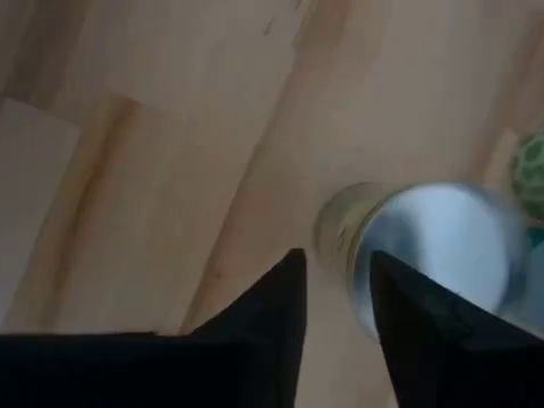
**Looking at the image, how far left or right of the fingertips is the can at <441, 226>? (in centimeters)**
3.6 cm to the right

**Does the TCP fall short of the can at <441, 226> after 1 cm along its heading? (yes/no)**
Yes

